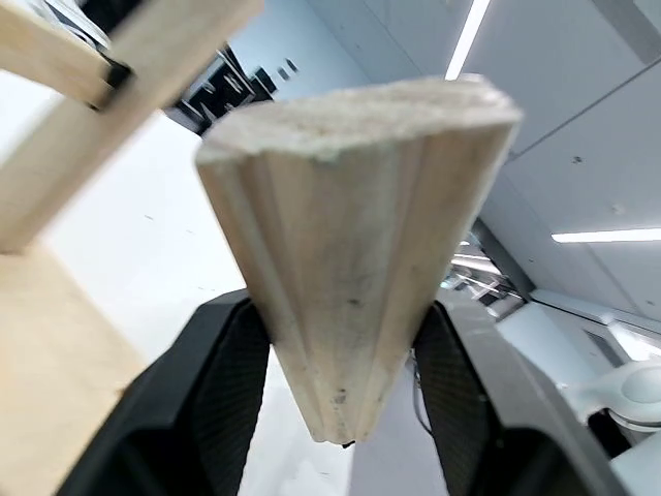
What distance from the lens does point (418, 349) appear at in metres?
0.085

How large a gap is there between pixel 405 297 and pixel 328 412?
69mm

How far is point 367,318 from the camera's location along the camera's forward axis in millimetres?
73

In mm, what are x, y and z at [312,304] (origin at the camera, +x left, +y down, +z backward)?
(5, 8, -69)

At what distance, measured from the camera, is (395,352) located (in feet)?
0.292

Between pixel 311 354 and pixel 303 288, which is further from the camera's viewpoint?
pixel 311 354

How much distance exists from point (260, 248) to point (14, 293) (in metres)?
0.201

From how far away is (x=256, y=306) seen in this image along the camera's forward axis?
0.252 feet

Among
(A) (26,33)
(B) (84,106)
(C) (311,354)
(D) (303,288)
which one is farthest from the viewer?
(B) (84,106)

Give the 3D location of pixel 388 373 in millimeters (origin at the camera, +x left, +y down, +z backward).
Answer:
(-17, 33, -100)

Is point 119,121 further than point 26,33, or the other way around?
point 119,121

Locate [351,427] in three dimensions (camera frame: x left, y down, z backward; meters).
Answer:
(-0.006, 0.064, -0.127)

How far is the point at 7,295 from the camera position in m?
0.169

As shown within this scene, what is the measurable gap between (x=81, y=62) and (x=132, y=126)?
4.0cm

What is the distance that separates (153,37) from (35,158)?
96 millimetres

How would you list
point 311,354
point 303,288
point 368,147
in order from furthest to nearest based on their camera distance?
point 311,354 → point 303,288 → point 368,147

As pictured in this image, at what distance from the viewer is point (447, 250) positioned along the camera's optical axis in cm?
6.3

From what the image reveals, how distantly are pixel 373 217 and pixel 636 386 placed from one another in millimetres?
347

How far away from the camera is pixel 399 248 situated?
60 mm

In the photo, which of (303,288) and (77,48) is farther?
(77,48)

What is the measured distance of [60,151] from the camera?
0.177 metres

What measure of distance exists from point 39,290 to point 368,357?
215mm

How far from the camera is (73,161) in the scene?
0.179m
